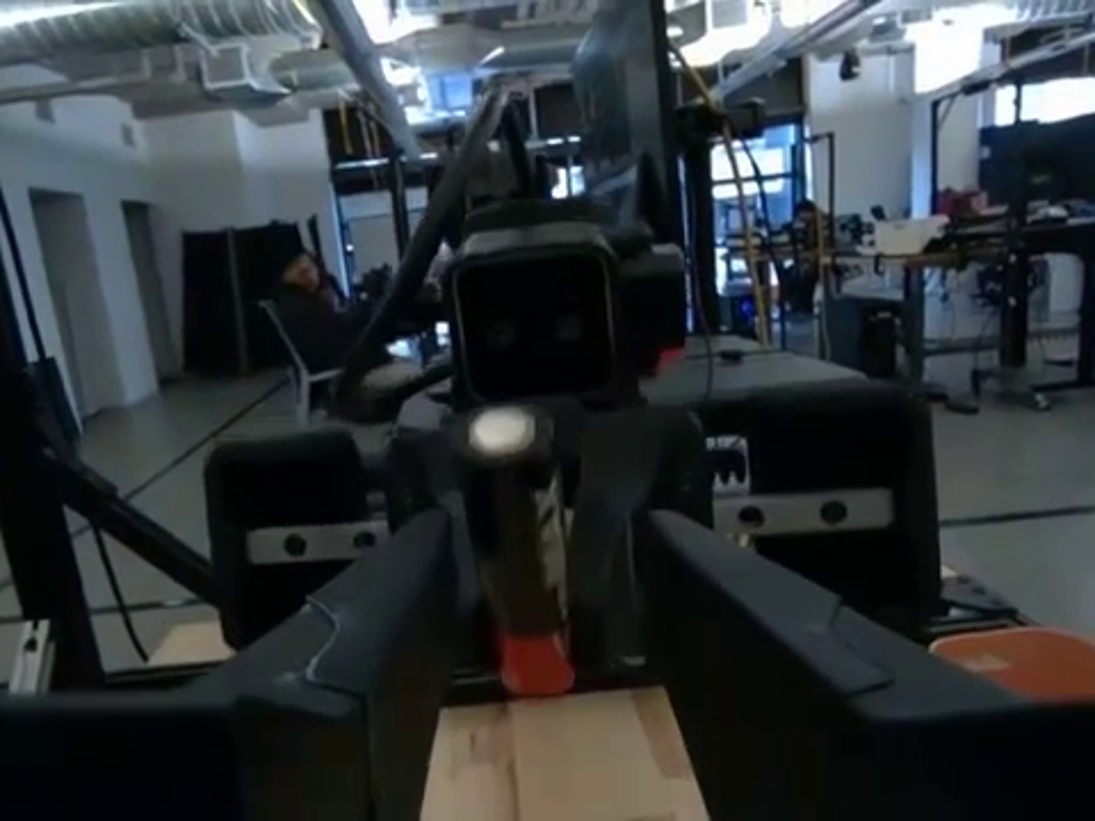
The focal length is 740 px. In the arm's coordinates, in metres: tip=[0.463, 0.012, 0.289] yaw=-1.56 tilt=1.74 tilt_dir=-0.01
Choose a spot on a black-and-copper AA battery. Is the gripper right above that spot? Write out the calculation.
Black-and-copper AA battery: pixel (503, 434)
Spot straight below the gripper: (541, 541)
Error right in the picture ≈ -0.004 m
Error up in the picture ≈ -0.001 m
Picture right, in the arm's axes = (cos(yaw), sin(yaw)) = (cos(-1.56), sin(-1.56)) = (0.011, -1.000)
Picture up, in the arm's axes = (-sin(yaw), cos(yaw)) = (1.000, 0.011)
Move = error right × picture right + error up × picture up = -0.004 × (0.011, -1.000) + (-0.001) × (1.000, 0.011) = (-0.001, 0.004) m
Goal = tip + move = (0.463, 0.012) + (-0.001, 0.004) = (0.462, 0.016) m
Length of the move = √((-0.001)² + 0.004²) = 0.004 m
Lined up (within 0.02 m)? 0.004 < 0.02, so yes
